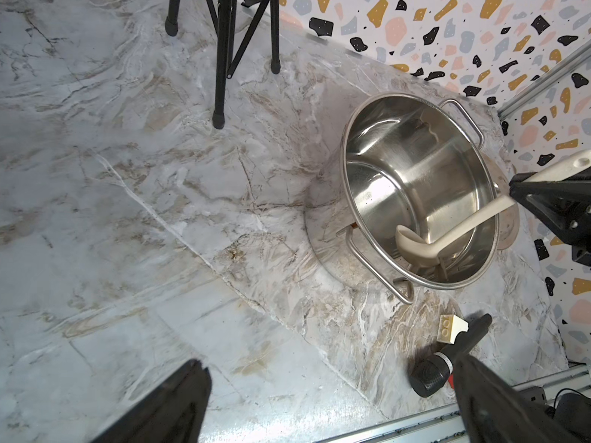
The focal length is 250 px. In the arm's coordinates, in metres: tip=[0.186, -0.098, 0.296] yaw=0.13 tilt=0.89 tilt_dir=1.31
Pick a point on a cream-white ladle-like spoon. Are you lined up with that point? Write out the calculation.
Cream-white ladle-like spoon: pixel (566, 169)
Going straight down, the gripper lands at: (243, 336)
Error right in the picture ≈ 0.239 m
Error up in the picture ≈ 0.140 m
Picture right, in the arm's axes = (cos(yaw), sin(yaw)) = (cos(0.13), sin(0.13)) = (0.992, 0.130)
Picture up, in the arm's axes = (-sin(yaw), cos(yaw)) = (-0.130, 0.992)
Move = error right × picture right + error up × picture up = 0.239 × (0.992, 0.130) + 0.140 × (-0.130, 0.992) = (0.219, 0.170) m
Target = tip + move = (0.186, -0.098) + (0.219, 0.170) = (0.405, 0.072) m
Distance to move = √(0.219² + 0.170²) = 0.277 m
Lined up (within 0.02 m)? 0.277 ≥ 0.02, so no
